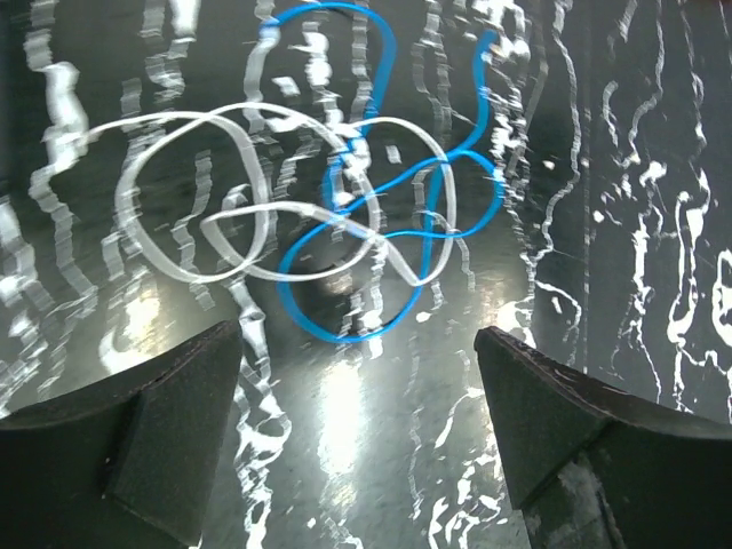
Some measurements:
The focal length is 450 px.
- the spot at (69,421) vs the spot at (547,45) closest: the spot at (69,421)
- the spot at (532,86)–the spot at (547,45) distance: 0.029 metres
- depth order the spot at (68,459) vs the spot at (532,86) - farther: the spot at (532,86)
- distance between the spot at (493,150) and the spot at (68,459): 0.262 metres
- depth at the spot at (506,214): 0.273 metres
- straight-line distance the spot at (506,214) to the spot at (69,421): 0.252 metres
- distance camera to the spot at (493,150): 0.270 metres
